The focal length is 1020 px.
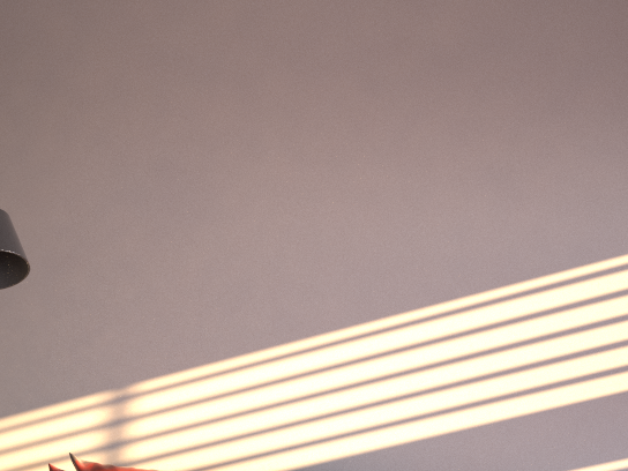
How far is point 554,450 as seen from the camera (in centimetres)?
278

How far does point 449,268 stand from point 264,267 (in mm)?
536

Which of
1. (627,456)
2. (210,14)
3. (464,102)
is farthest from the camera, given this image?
(210,14)

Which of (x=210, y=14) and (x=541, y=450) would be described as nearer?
(x=541, y=450)

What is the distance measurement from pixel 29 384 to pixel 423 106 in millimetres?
1458

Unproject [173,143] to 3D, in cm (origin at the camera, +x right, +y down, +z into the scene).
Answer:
(-43, -28, 316)

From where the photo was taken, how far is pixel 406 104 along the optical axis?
3030 millimetres

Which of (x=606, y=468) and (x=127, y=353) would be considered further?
(x=127, y=353)

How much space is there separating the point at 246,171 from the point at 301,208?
0.68 ft

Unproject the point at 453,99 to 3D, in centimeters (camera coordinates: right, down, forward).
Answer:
(39, -38, 300)

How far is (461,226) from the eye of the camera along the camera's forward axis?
294 centimetres

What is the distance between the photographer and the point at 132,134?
3.19 meters

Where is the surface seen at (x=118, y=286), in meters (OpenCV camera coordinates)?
(-0.60, 0.16, 3.12)

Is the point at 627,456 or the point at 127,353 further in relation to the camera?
the point at 127,353

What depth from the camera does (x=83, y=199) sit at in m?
3.19

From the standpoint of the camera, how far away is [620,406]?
9.07 ft

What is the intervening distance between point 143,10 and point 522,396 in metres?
1.64

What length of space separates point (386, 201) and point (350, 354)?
17.8 inches

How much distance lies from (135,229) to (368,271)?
735 millimetres

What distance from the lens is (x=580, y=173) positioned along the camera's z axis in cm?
290

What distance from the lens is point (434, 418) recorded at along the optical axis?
2.85 metres

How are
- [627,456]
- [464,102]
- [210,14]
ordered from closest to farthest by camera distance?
1. [627,456]
2. [464,102]
3. [210,14]

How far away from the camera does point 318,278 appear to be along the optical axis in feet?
9.82
